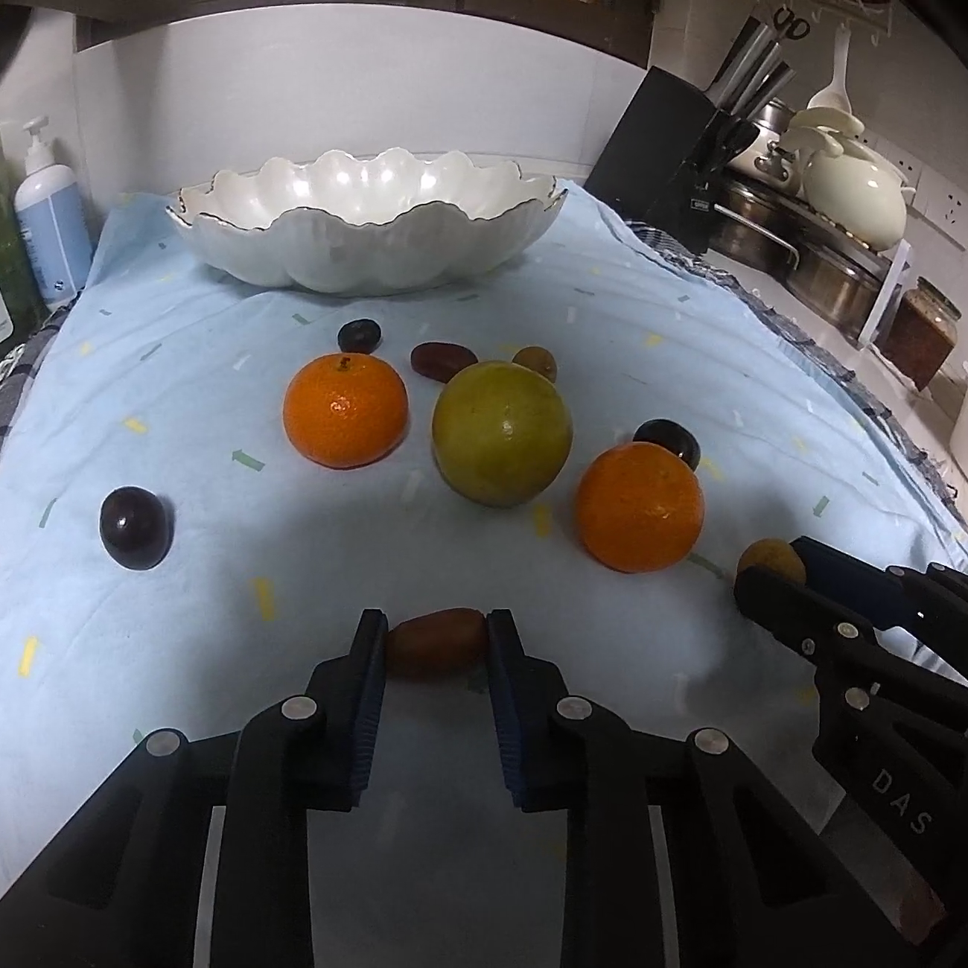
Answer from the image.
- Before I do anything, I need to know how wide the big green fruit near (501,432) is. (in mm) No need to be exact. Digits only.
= 46
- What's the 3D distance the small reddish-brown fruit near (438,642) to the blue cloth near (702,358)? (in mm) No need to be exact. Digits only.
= 250
